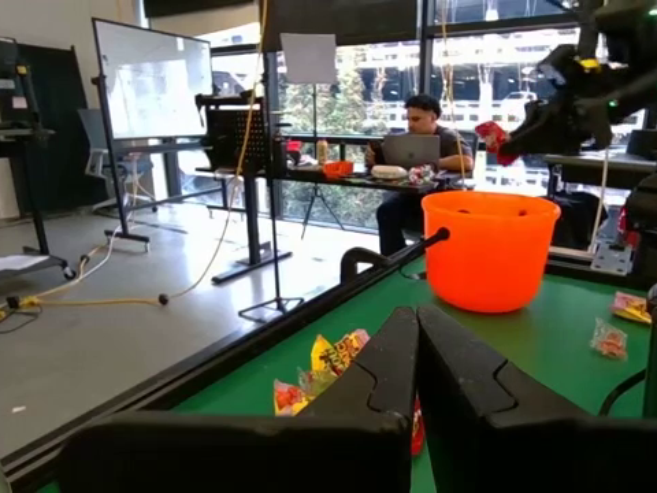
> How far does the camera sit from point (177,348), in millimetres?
2121
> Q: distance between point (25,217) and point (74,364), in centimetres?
286.7
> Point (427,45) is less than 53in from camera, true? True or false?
False
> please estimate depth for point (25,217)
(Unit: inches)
166.1
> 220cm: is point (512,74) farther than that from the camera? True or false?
True
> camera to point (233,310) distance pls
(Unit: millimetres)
2497
